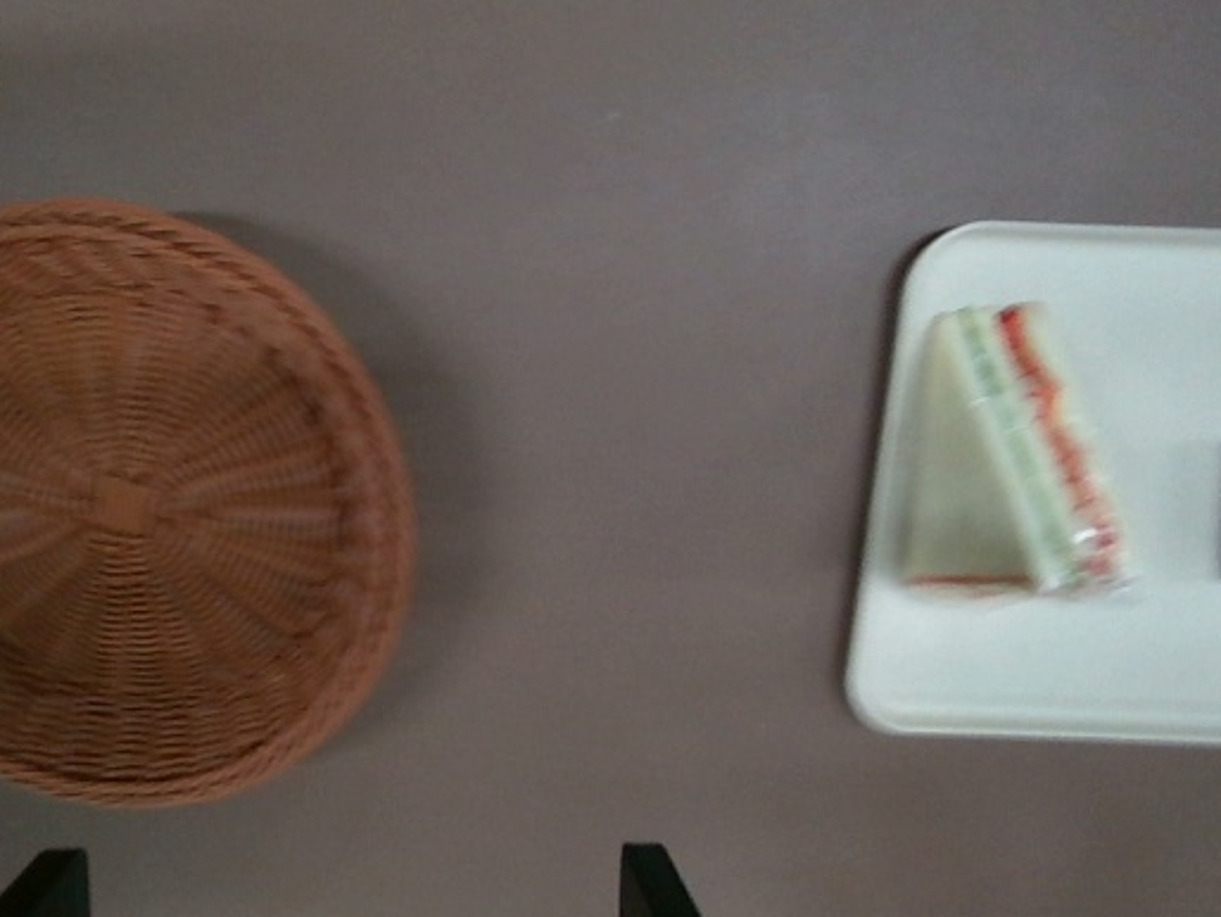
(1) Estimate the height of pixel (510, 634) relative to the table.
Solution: around 0 mm
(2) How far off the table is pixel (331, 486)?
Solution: around 16 mm
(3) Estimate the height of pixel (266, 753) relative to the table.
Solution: around 51 mm
